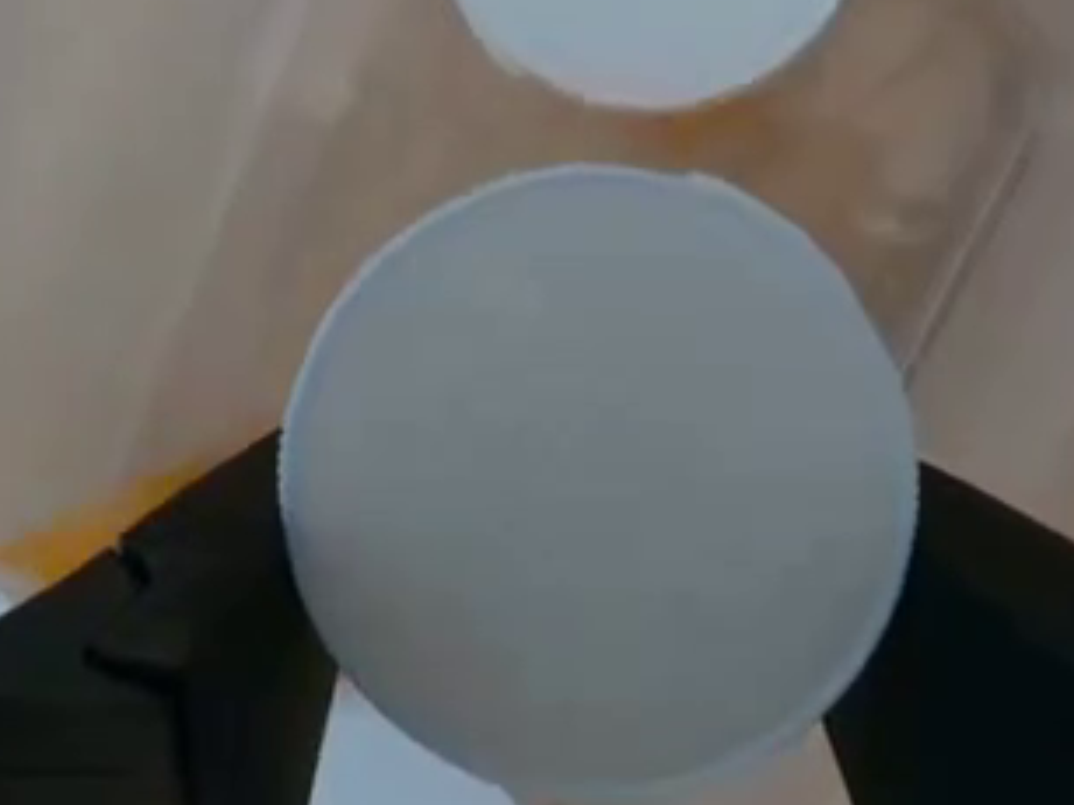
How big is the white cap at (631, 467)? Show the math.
Actual span ~ 4.5 cm
Opposite edges: (316, 625), (880, 343)
Apparent span = sqrt((880 - 316)**2 + (625 - 343)**2) = 631 px
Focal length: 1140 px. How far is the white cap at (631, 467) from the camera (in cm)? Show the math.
Depth = focal length * actual span / apparent span = 1140 * 4.5 / 631 = 8.1 cm
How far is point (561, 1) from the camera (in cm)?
11.6
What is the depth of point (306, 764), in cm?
8.8
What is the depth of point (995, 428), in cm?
17.7
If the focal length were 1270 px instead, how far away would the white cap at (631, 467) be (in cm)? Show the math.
Depth = focal length * actual span / apparent span = 1270 * 4.5 / 631 = 9.1 cm
